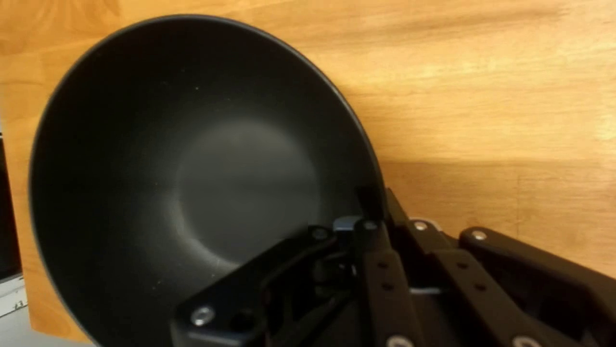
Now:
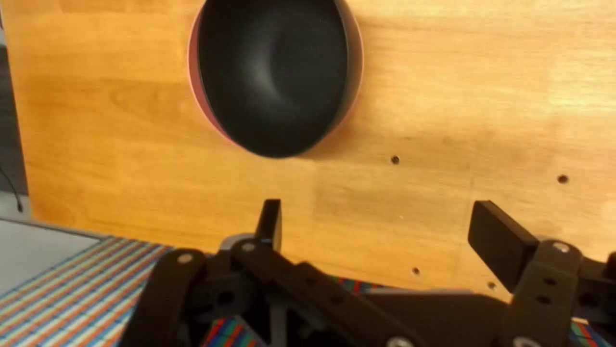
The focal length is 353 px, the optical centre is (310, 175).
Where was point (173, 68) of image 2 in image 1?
hidden
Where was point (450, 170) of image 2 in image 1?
hidden
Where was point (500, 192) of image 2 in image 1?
hidden
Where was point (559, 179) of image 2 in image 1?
out of view
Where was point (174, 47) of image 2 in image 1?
hidden
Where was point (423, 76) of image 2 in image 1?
[431, 146]
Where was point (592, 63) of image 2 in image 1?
out of view
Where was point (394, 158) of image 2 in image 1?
hidden
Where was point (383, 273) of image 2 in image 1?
out of view
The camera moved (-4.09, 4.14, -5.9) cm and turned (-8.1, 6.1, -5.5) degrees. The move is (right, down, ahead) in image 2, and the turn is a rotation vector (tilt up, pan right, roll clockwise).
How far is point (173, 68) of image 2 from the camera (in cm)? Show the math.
Match in image 1: hidden, so can't triangulate
Depth by eye ≈ 41.7 cm
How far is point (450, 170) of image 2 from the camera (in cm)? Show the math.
Match in image 1: hidden, so can't triangulate
Depth by eye ≈ 36.4 cm
